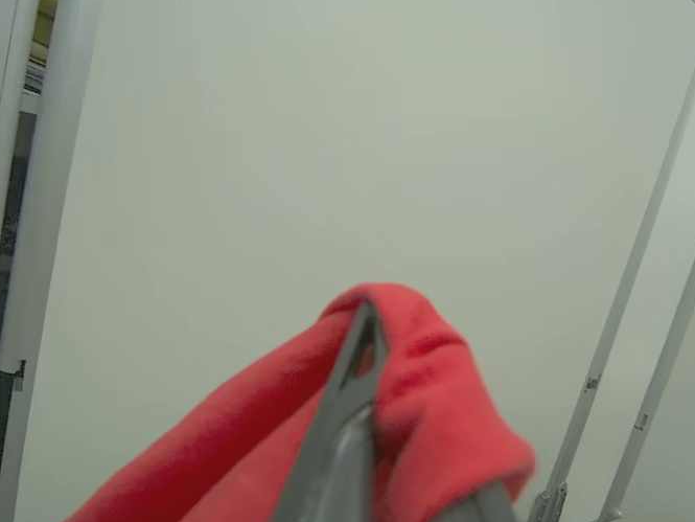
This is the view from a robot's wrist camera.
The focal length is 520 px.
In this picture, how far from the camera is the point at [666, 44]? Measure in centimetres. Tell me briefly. The depth of the point at [666, 44] is 80.6cm.
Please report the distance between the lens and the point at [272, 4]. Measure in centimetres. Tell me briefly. The point at [272, 4] has a depth from the camera of 51.1cm.
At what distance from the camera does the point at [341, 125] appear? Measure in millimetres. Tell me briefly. The z-distance from the camera to the point at [341, 125] is 579mm.
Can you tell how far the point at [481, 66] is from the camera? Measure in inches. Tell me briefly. The distance between the lens and the point at [481, 66] is 25.4in.
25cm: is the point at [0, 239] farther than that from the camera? yes
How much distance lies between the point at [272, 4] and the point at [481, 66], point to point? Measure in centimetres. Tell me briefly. Taking depth into account, the point at [272, 4] and the point at [481, 66] are 27.6cm apart.
